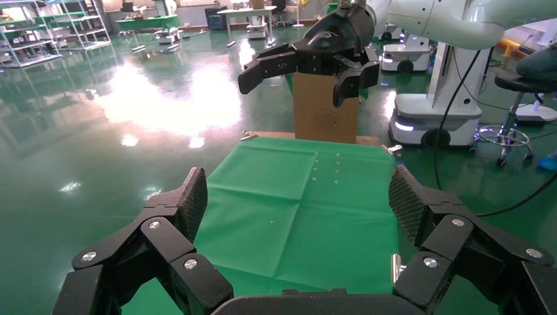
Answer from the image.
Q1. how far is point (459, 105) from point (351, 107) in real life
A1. roughly 0.85 metres

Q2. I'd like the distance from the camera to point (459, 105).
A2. roughly 1.89 metres

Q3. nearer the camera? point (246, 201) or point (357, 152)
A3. point (246, 201)

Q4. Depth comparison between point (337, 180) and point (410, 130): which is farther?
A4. point (410, 130)

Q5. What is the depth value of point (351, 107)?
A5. roughly 1.60 metres

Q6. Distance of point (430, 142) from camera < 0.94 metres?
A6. no

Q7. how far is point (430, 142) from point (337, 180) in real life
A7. roughly 1.44 metres

